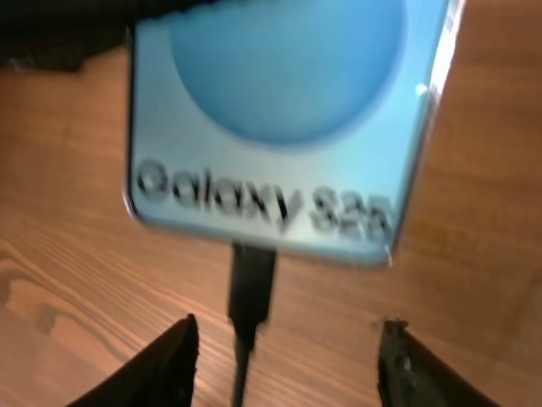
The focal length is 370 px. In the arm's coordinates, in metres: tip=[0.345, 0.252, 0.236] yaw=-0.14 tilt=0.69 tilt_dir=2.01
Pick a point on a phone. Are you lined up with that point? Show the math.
Phone: at (286, 89)
Where the gripper would land if it went straight down: (407, 277)
Offset right in the picture ~ 0.007 m, after correcting for the viewing angle (in raw pixels, the point is left of the landing spot)
Offset up in the picture ~ 0.059 m
Picture right, in the arm's axes = (cos(yaw), sin(yaw)) = (cos(-0.14), sin(-0.14)) = (0.990, -0.140)
Picture up, in the arm's axes = (-sin(yaw), cos(yaw)) = (0.140, 0.990)
Move = offset right * picture right + offset up * picture up = 0.007 * (0.990, -0.140) + 0.059 * (0.140, 0.990) = (0.015, 0.057) m
Goal = tip + move = (0.345, 0.252) + (0.015, 0.057) = (0.360, 0.309) m
Length of the move = sqrt(0.015**2 + 0.057**2) = 0.059 m
Lined up (within 0.02 m)? 0.059 >= 0.02, so no
